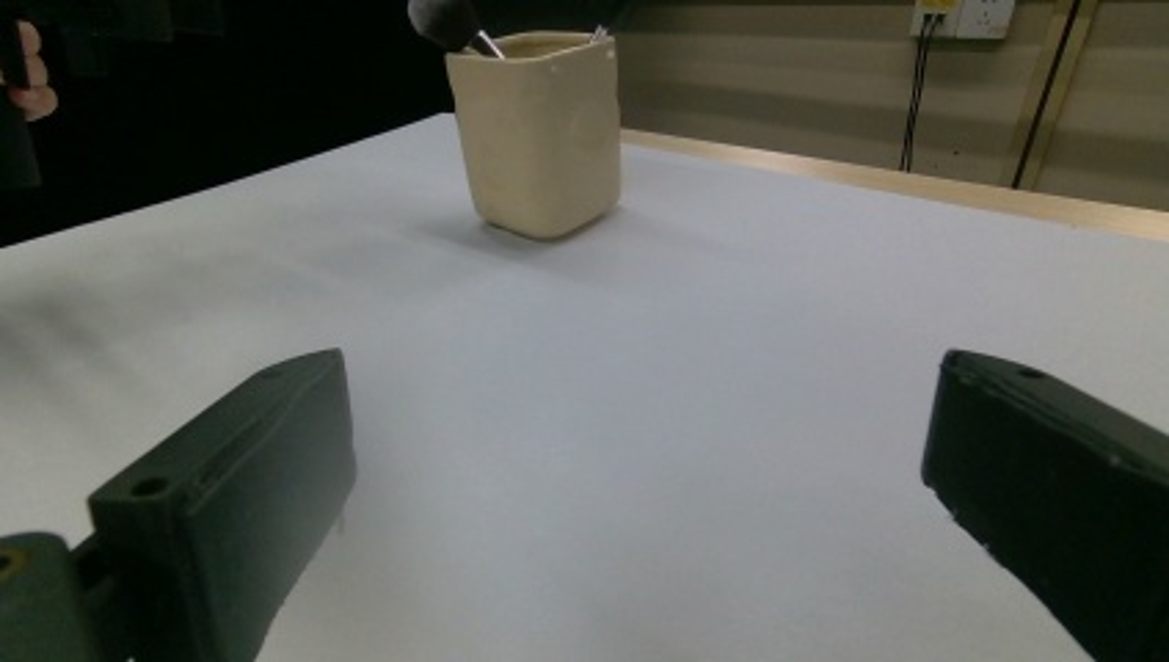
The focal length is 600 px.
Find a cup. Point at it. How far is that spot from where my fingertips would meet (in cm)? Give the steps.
Where the fingertips would meet: at (630, 365), depth ≈ 11.2 cm
Cup: at (539, 114), depth ≈ 32.7 cm
Forward = object depth − fingertip depth = 32.7 − 11.2 = 21.5 cm
Right of the fingertips ≈ -3.3 cm
Down from the fingertips ≈ -12.4 cm
Total distance = √(forward² + right² + down²) = √(21.5² + (-3.3)² + (-12.4)²) = 25.0 cm
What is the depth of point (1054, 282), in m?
0.290
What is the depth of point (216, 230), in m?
0.443
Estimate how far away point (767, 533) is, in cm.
18.8
